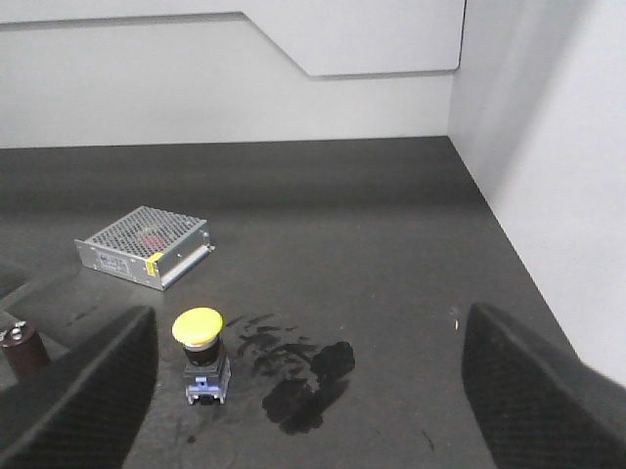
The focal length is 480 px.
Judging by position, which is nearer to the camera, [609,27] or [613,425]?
[613,425]

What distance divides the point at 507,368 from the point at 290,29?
803 millimetres

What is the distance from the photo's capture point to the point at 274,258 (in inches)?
23.26

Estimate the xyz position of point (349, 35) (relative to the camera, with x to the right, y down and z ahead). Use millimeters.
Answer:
(63, -311, 819)

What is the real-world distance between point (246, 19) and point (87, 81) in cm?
32.9

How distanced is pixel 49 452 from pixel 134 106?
0.947 meters

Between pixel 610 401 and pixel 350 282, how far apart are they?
466 mm

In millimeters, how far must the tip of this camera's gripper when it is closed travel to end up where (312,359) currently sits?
337

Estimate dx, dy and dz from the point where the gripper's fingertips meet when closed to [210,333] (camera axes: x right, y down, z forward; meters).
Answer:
(-0.079, 0.059, 0.255)

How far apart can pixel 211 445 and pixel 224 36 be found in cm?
69.5

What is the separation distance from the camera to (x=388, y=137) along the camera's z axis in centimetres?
94.0

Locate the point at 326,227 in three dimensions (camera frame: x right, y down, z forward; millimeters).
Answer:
(19, 10, 652)

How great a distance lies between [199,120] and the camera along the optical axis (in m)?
0.941

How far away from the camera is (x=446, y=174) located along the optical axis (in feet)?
2.540

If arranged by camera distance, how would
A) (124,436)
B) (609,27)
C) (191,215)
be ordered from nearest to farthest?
1. (124,436)
2. (609,27)
3. (191,215)

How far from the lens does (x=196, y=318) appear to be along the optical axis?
1.272 feet

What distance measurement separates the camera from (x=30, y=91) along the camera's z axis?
36.52 inches

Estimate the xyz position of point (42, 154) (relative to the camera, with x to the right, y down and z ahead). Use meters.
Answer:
(-0.523, -0.126, 0.946)

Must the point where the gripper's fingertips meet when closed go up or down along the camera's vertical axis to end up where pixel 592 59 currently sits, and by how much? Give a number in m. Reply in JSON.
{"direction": "up", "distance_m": 0.162}

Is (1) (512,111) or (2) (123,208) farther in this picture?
(2) (123,208)

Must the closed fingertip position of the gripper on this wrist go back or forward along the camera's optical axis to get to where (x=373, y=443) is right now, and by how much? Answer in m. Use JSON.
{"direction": "forward", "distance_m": 0.246}

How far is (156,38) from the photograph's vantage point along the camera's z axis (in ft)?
2.831

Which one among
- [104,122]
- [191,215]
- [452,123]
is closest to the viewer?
[191,215]

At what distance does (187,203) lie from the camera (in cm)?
73.3

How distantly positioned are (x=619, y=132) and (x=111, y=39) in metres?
0.815

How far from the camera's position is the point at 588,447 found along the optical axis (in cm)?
7.2
